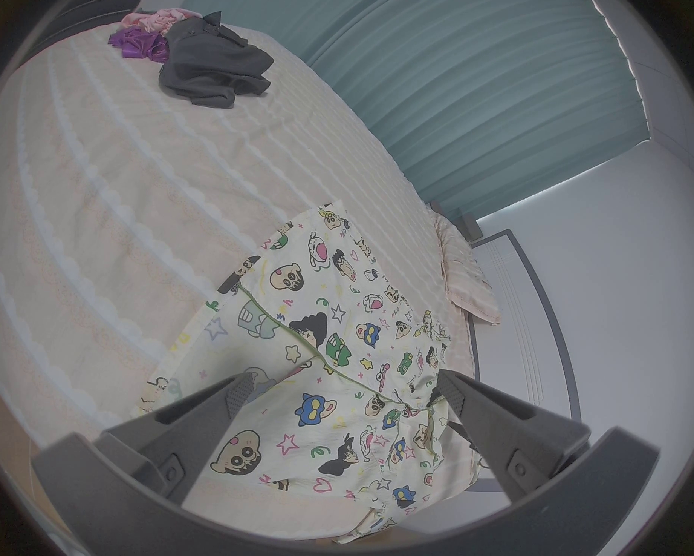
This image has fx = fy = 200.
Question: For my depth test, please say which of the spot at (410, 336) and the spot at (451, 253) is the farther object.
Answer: The spot at (451, 253).

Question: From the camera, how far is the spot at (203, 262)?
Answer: 6.9 inches.

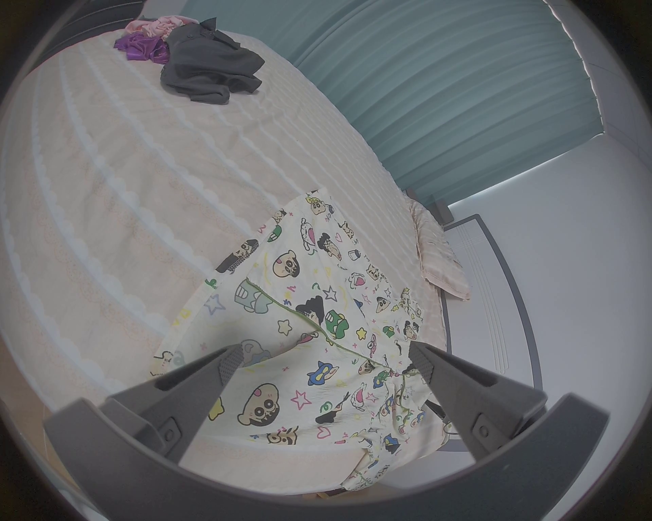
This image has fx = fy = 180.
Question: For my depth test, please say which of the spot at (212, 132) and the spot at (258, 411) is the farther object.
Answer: The spot at (212, 132).

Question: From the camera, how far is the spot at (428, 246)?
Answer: 33.0 inches.

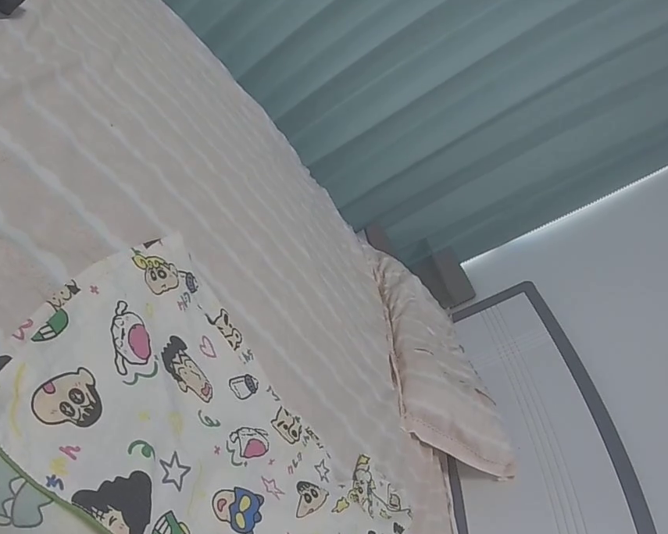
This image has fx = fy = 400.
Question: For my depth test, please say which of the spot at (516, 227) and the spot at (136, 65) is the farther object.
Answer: The spot at (516, 227).

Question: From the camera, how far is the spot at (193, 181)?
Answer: 20.3 inches.

